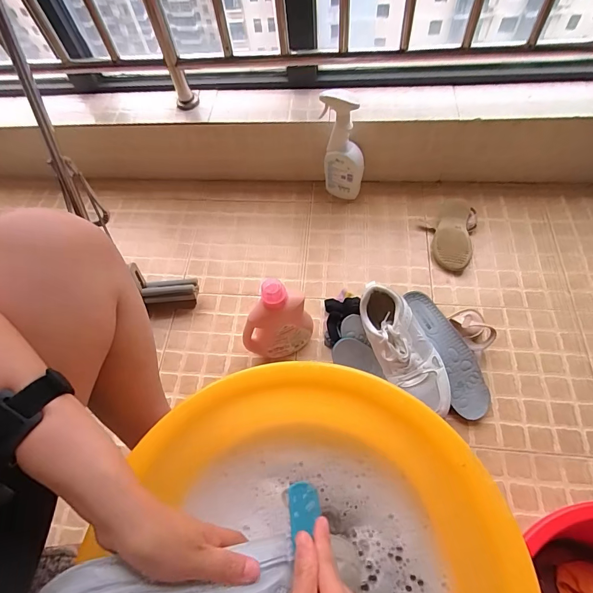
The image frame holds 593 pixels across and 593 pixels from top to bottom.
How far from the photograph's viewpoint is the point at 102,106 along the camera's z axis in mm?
946

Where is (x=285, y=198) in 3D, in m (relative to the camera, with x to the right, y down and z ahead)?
(-0.029, -0.266, 1.014)

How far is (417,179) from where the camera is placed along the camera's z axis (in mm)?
1009

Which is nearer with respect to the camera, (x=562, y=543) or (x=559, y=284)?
(x=562, y=543)

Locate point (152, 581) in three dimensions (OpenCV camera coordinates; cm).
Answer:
(-10.8, 21.4, 27.9)

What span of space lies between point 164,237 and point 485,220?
2.723 ft

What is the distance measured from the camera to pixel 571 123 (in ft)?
2.752

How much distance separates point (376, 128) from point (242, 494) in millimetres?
821

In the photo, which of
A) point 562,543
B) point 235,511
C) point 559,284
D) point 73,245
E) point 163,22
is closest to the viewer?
point 73,245

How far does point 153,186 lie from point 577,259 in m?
1.092

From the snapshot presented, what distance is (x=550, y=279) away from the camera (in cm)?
85.6

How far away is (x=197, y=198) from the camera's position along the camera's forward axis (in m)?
1.027

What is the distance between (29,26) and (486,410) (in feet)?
4.022

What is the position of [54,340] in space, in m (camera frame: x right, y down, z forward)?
(-0.232, 0.042, 0.357)

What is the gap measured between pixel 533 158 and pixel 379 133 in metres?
0.396

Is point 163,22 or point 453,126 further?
point 453,126

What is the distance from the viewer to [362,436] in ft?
1.441

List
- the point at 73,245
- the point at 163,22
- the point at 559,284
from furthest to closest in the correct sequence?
1. the point at 559,284
2. the point at 163,22
3. the point at 73,245

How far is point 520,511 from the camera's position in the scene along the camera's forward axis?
25.12 inches

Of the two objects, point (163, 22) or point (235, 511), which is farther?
point (163, 22)

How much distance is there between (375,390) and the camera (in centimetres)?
39.2

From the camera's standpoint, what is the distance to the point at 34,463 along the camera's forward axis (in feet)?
0.893

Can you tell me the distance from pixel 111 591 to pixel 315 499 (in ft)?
0.598
